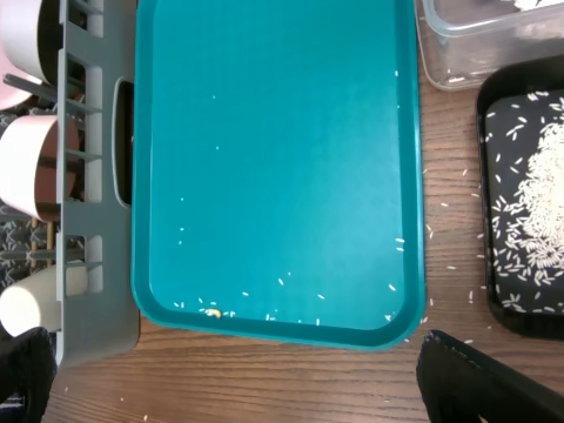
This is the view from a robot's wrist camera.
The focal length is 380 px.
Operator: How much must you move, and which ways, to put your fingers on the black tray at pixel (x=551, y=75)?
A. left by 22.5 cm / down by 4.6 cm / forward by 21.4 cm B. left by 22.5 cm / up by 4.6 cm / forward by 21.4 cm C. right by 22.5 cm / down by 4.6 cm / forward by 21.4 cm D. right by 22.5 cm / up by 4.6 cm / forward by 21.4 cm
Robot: D. right by 22.5 cm / up by 4.6 cm / forward by 21.4 cm
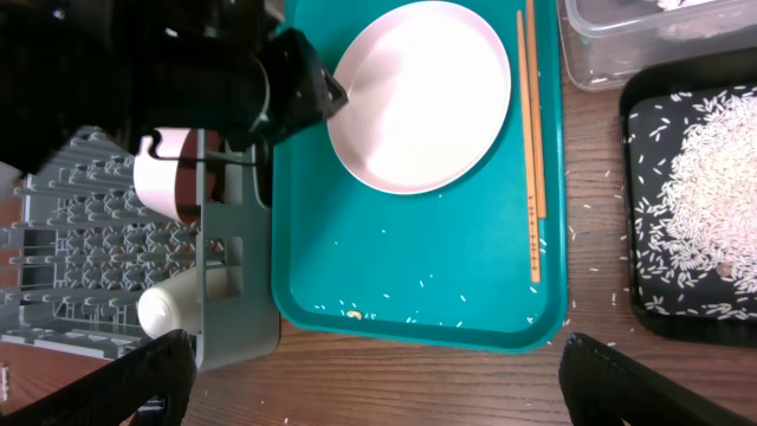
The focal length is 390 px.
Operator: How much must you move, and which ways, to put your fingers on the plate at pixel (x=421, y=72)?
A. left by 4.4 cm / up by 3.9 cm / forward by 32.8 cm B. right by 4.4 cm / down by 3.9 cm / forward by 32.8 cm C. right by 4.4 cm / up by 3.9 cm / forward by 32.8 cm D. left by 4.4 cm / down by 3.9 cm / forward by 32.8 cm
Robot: C. right by 4.4 cm / up by 3.9 cm / forward by 32.8 cm
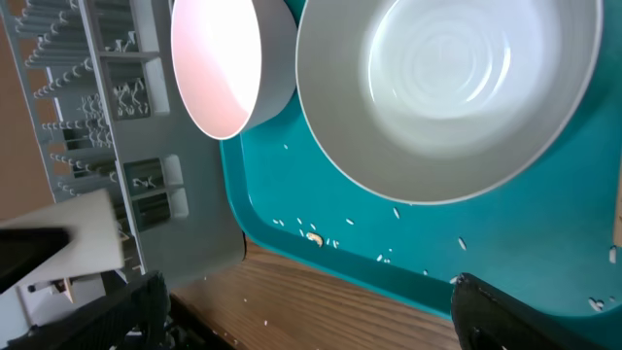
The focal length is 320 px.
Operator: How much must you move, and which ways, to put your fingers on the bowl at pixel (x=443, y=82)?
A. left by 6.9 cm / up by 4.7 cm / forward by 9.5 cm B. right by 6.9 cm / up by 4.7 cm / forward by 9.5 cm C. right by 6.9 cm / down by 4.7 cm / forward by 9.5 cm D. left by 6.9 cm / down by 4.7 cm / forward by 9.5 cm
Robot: B. right by 6.9 cm / up by 4.7 cm / forward by 9.5 cm
